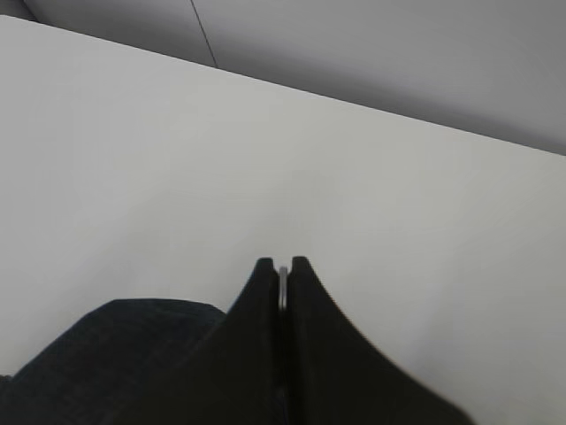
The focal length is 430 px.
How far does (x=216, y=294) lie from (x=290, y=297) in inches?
9.91

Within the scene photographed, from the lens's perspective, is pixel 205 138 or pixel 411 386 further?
pixel 205 138

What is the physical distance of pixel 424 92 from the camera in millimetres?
384

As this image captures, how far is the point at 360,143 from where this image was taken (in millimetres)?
385

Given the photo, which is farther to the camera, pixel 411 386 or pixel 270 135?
pixel 270 135

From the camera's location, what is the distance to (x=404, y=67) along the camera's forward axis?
371mm

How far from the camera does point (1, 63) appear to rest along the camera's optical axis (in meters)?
0.533

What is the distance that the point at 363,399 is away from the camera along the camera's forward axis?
0.060 m

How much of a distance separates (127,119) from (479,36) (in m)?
0.331

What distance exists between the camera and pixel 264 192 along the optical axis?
37.5 centimetres

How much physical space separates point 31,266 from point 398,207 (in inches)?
12.37

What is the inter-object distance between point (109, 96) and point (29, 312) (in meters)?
0.232

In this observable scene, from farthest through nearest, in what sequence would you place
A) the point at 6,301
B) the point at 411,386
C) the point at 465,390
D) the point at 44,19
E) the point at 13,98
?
the point at 44,19 > the point at 13,98 > the point at 6,301 > the point at 465,390 > the point at 411,386

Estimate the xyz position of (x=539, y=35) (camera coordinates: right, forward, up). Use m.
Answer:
(0.166, 0.286, 0.105)

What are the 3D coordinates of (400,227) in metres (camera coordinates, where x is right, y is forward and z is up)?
(0.090, 0.338, -0.024)

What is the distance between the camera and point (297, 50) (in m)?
0.425

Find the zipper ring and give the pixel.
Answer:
[283, 287]

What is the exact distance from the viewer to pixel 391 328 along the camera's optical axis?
0.302 metres
